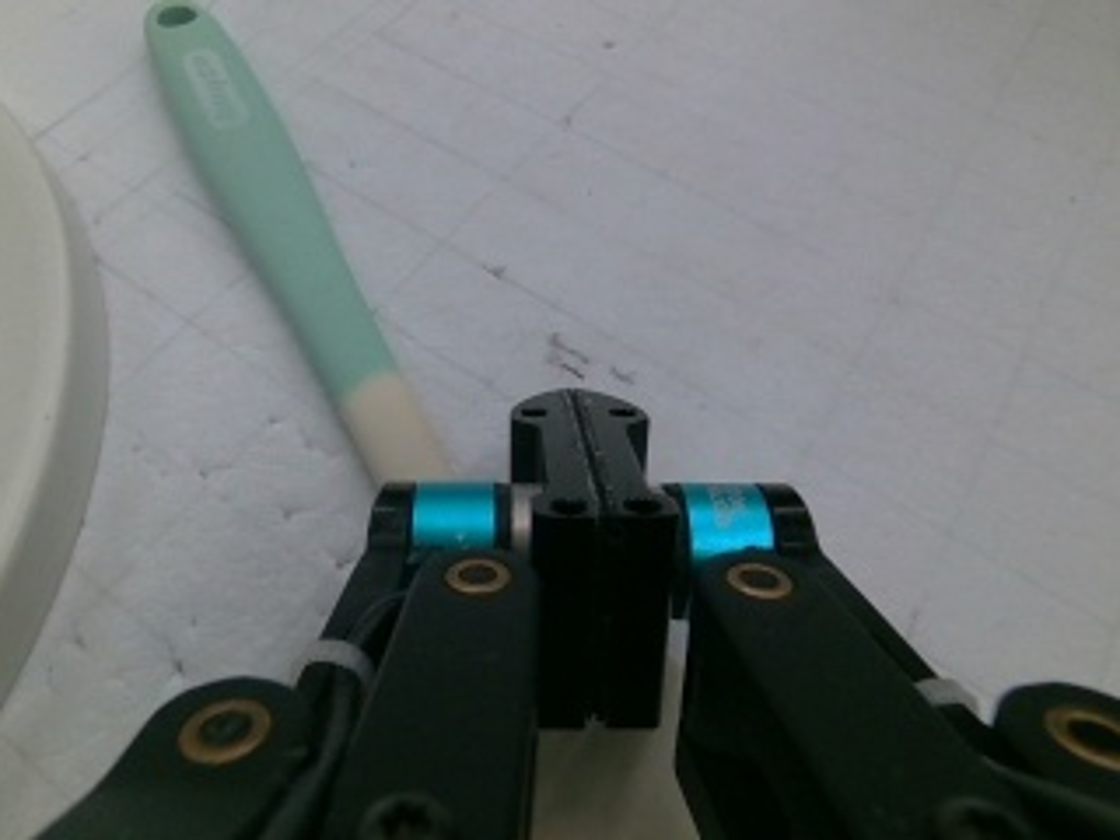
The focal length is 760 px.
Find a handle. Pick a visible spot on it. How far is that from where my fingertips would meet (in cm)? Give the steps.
Where the fingertips would meet: at (562, 469), depth ≈ 11.4 cm
Handle: at (264, 211), depth ≈ 13.1 cm
Forward = object depth - fingertip depth = 13.1 - 11.4 = 1.7 cm
Right of the fingertips ≈ -5.0 cm
Down from the fingertips ≈ -4.3 cm
Distance = sqrt(forward^2 + right^2 + down^2) = sqrt(1.7^2 + (-5.0)^2 + (-4.3)^2) = 6.8 cm
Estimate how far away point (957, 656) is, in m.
0.10
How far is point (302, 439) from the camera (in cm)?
11.7
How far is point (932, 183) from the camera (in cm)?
14.8
